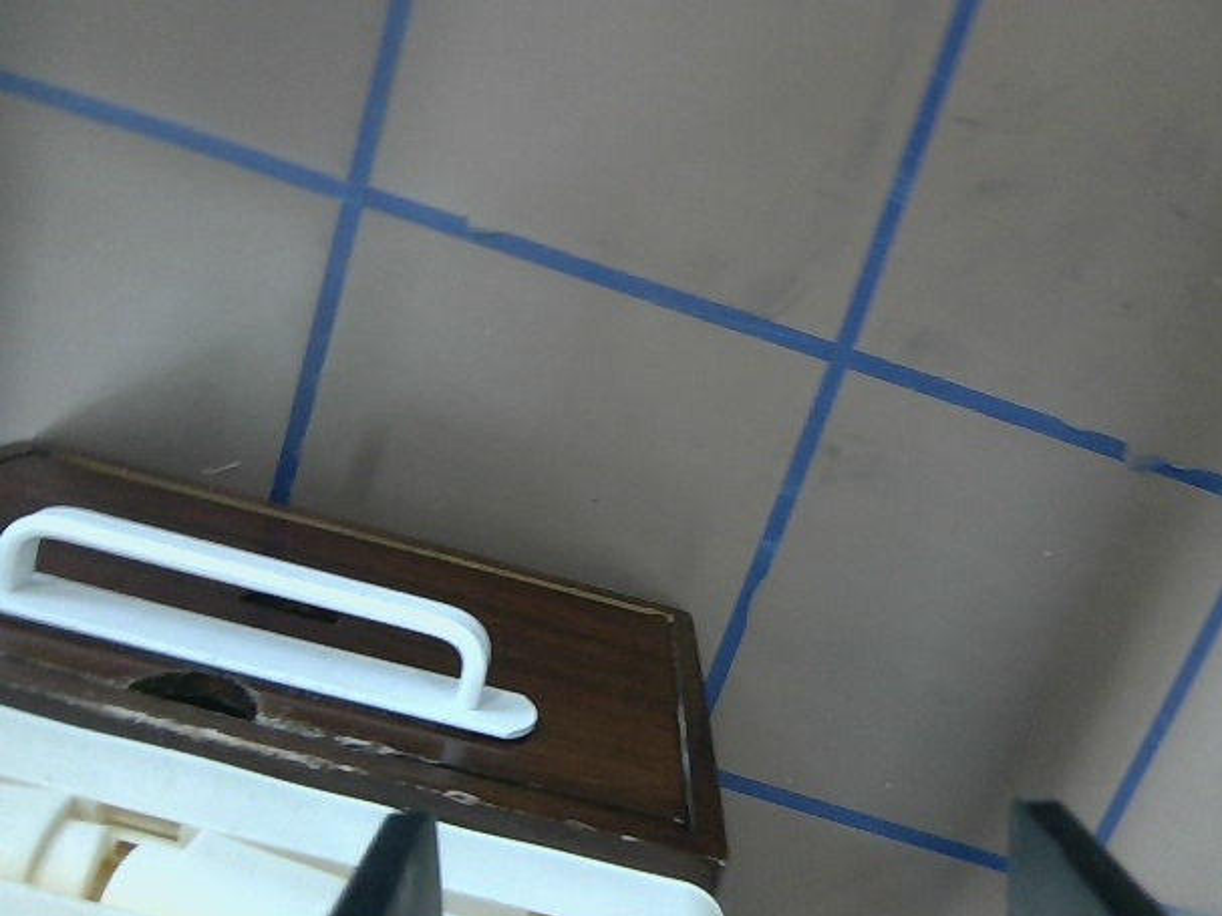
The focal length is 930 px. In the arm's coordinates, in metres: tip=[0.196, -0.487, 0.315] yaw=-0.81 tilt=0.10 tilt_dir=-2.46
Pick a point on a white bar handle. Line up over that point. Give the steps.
White bar handle: pixel (33, 594)
Where the gripper would land: (677, 476)
Error right in the picture: about -0.224 m
Error up in the picture: about -0.006 m
Picture right, in the arm's axes = (cos(yaw), sin(yaw)) = (cos(-0.81), sin(-0.81)) = (0.689, -0.724)
Picture up, in the arm's axes = (-sin(yaw), cos(yaw)) = (0.724, 0.689)
Move = error right * picture right + error up * picture up = -0.224 * (0.689, -0.724) + (-0.006) * (0.724, 0.689) = (-0.159, 0.158) m
New position = tip + move = (0.196, -0.487) + (-0.159, 0.158) = (0.037, -0.329) m
Length of the move = sqrt((-0.159)^2 + 0.158^2) = 0.224 m
Already lined up (within 0.02 m)? 0.224 >= 0.02, so no
